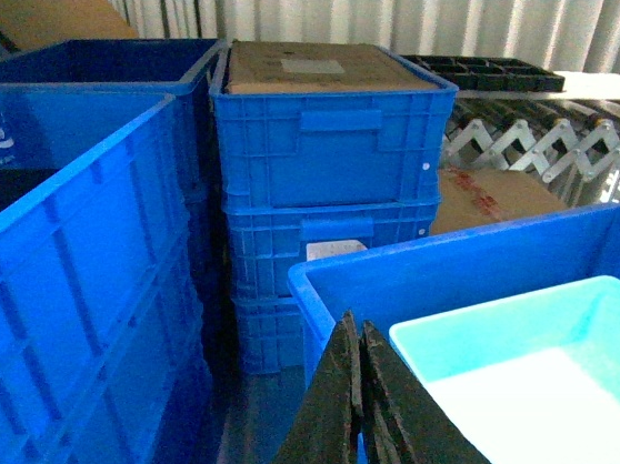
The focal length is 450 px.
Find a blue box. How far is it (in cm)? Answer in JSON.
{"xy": [317, 149], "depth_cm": 59.0}
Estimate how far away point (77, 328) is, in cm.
33.6
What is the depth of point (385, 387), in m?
0.077
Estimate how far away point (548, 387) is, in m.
0.524
